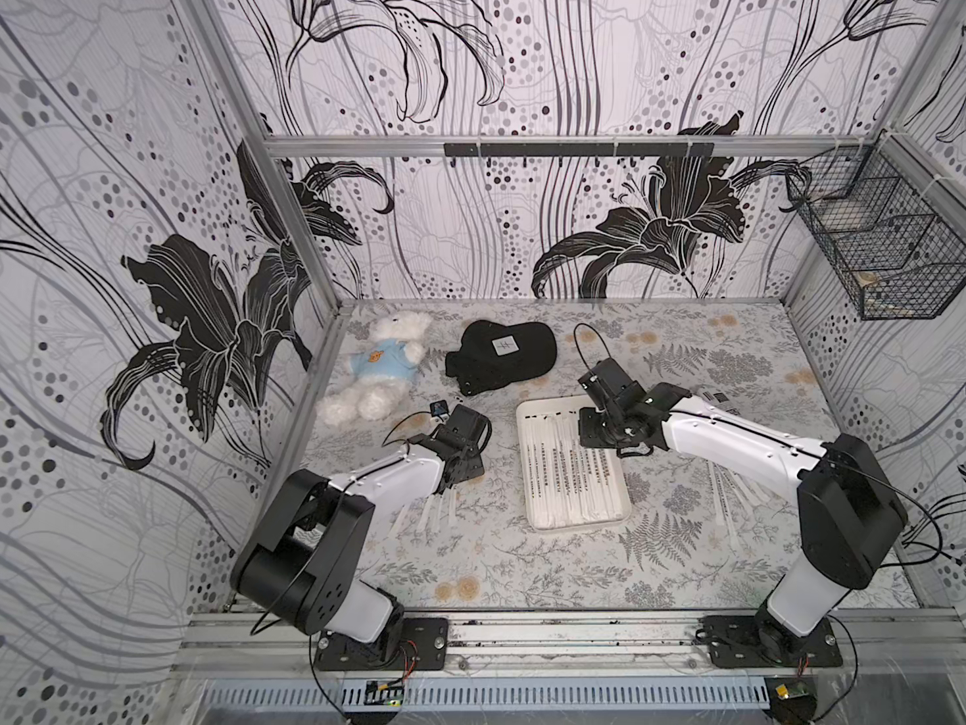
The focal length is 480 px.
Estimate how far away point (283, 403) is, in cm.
105.9
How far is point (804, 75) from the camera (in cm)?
86.5
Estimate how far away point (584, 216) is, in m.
1.099
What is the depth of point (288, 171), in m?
0.992
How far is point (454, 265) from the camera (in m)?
1.189
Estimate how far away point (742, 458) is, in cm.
53.2
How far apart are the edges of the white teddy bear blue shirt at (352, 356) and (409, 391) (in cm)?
17.1
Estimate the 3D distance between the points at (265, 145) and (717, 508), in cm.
109.6
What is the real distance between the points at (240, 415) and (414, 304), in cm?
48.5
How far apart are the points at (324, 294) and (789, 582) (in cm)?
114.0
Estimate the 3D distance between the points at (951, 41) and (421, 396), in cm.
115.1
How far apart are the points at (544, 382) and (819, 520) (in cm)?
67.9
